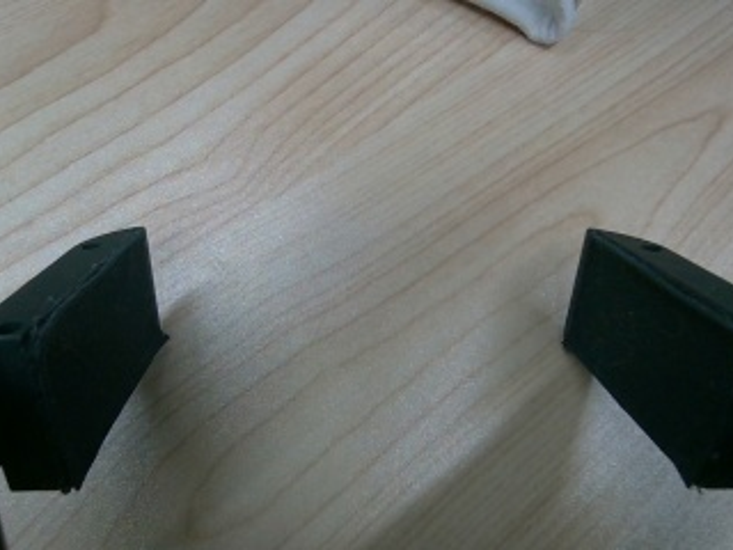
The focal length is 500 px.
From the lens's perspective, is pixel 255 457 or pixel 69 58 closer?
pixel 255 457

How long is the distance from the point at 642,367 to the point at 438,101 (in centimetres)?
8.0

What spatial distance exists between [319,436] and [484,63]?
0.10 meters

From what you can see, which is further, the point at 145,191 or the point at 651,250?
the point at 145,191

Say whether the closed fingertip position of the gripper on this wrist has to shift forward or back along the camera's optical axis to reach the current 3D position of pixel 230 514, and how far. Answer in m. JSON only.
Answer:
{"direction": "back", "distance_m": 0.021}

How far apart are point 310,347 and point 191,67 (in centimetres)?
8.1

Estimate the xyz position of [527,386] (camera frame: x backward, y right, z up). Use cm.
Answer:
(-10.1, 3.2, -2.2)

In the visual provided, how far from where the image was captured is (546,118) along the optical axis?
0.13 meters

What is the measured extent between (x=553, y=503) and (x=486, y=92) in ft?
0.32

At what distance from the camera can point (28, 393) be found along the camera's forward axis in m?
0.06

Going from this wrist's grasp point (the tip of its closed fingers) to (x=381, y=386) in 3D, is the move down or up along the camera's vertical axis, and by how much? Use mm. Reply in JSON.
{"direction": "down", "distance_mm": 26}

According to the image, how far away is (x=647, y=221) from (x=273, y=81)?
0.10m

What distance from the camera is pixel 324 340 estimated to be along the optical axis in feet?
0.33

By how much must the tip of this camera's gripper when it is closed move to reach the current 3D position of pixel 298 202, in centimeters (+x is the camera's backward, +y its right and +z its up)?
(-0.5, -1.3, 1.2)

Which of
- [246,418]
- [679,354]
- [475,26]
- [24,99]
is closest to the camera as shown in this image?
[679,354]

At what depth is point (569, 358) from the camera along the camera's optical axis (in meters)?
0.10

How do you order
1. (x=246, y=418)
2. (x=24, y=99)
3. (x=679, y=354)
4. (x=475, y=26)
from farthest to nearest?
(x=475, y=26)
(x=24, y=99)
(x=246, y=418)
(x=679, y=354)

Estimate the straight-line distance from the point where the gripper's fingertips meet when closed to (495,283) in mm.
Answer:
31

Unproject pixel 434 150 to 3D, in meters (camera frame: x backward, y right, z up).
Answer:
(-0.121, 0.016, 0.030)

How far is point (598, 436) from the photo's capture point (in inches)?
3.86

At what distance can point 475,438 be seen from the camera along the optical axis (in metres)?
0.10

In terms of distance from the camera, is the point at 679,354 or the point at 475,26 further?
the point at 475,26

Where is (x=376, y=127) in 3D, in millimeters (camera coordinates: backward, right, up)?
(-123, 2, 36)

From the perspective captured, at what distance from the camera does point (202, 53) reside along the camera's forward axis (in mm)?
128

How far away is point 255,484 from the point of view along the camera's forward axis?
89 millimetres

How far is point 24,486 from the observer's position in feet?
0.20
